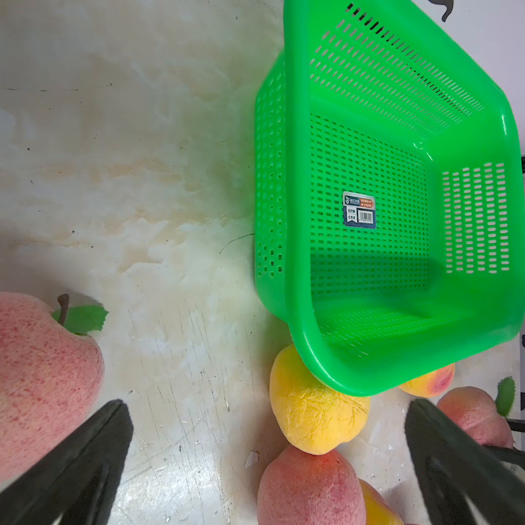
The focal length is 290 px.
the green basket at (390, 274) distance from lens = 35.0 centimeters
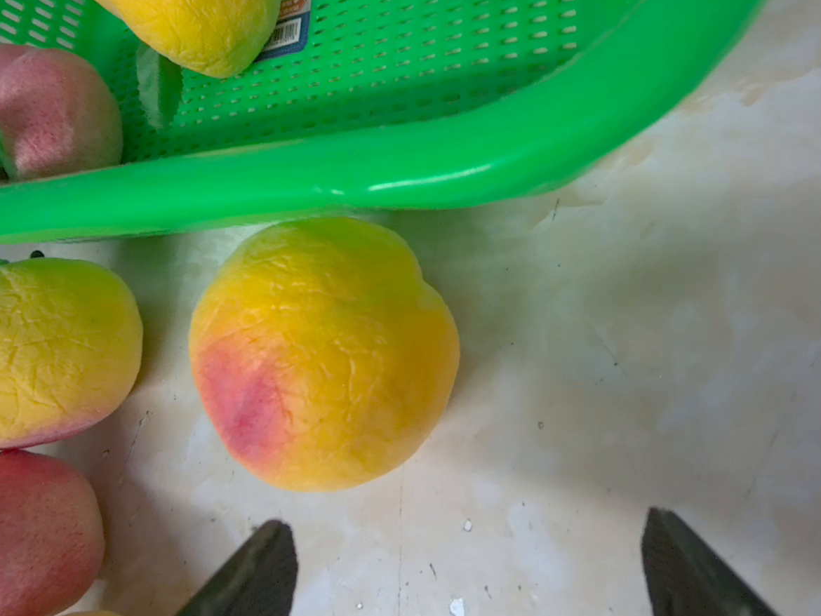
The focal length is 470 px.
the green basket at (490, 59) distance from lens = 19.5 centimeters
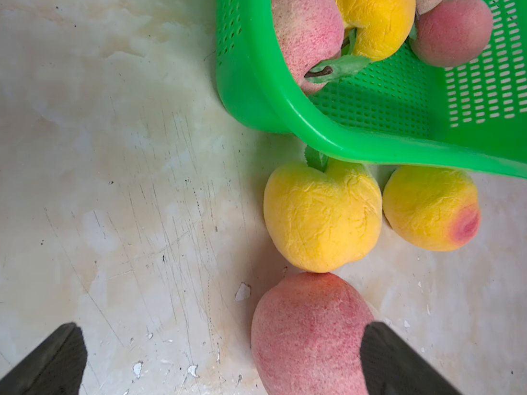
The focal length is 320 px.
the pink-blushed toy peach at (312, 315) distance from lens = 18.0 centimeters
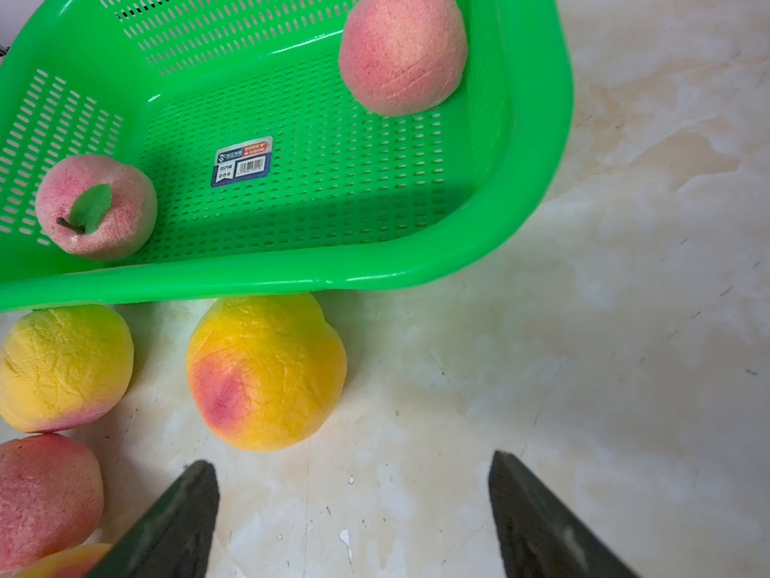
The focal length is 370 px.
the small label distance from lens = 29.8 centimeters
